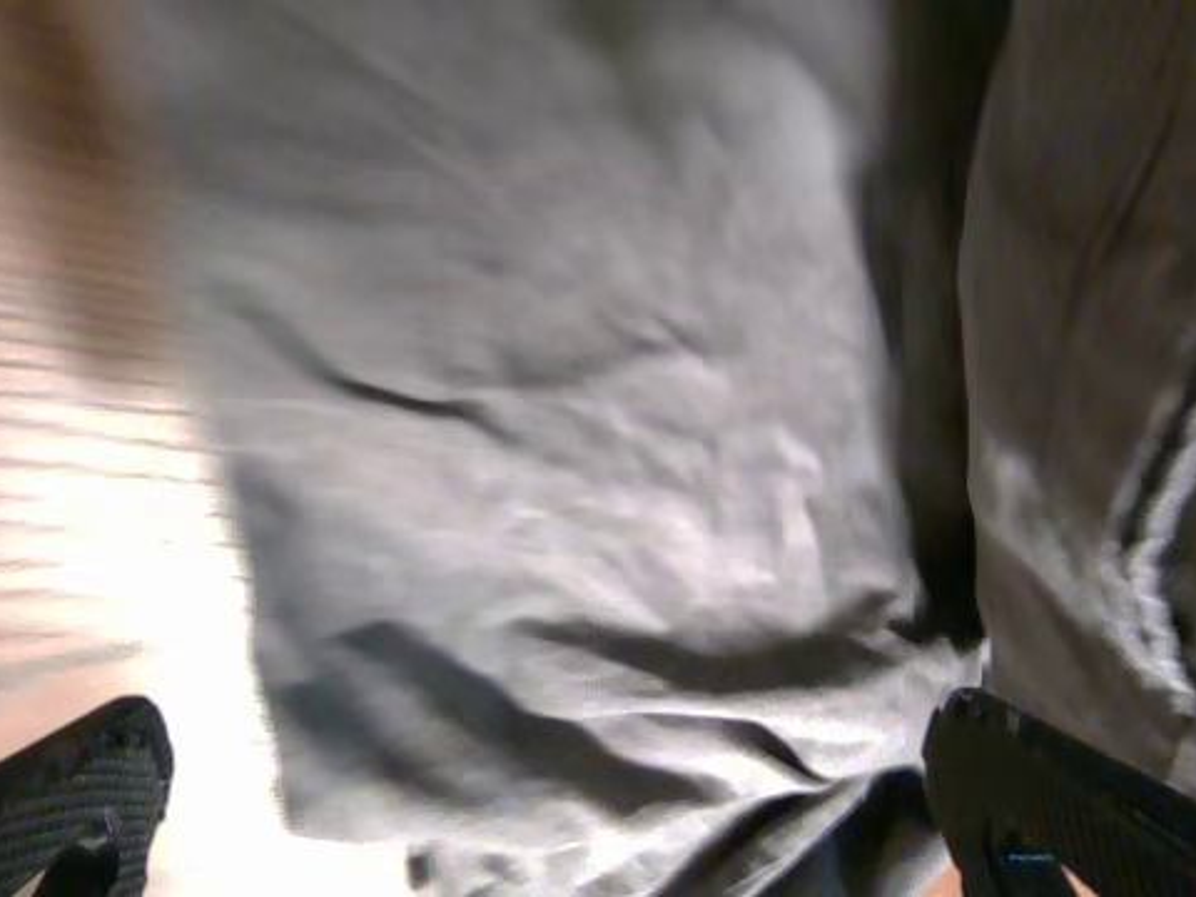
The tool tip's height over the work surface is 3.9in.
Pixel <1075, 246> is 1.4in above the work surface.
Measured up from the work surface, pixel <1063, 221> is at 1.3in.
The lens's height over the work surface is 6.8in.
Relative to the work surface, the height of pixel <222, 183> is 0.0in.
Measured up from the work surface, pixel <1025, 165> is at 0.9in.
